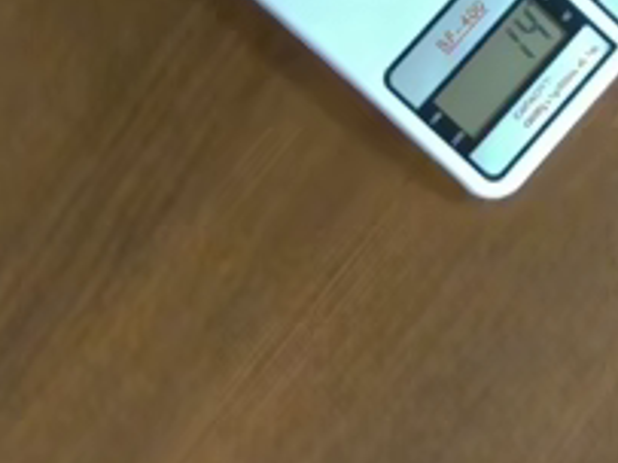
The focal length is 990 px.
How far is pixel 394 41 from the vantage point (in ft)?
1.129

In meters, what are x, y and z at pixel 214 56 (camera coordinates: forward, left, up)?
(0.372, 0.034, 0.065)

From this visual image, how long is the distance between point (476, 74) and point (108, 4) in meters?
0.140

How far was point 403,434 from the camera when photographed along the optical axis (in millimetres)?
360

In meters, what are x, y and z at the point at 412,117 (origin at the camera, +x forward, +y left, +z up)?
(0.345, -0.037, 0.040)

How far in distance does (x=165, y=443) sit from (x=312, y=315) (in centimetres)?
6.9

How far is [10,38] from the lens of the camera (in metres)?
0.378

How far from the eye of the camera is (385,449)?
36.0cm

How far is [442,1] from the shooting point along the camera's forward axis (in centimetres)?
34.4

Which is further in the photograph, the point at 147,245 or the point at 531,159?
the point at 147,245

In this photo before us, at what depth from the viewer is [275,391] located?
364 mm

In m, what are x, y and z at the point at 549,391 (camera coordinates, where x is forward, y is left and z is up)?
(0.357, -0.088, -0.058)

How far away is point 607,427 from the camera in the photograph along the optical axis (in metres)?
0.354

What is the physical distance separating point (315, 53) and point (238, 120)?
0.041 meters

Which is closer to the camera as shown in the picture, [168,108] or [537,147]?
[537,147]

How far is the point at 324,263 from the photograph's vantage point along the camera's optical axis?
1.196ft

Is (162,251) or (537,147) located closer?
(537,147)

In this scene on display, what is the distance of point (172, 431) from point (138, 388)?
0.064ft

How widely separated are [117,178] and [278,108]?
0.064m

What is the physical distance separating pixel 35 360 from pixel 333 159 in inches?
5.11

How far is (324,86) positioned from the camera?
36.8cm
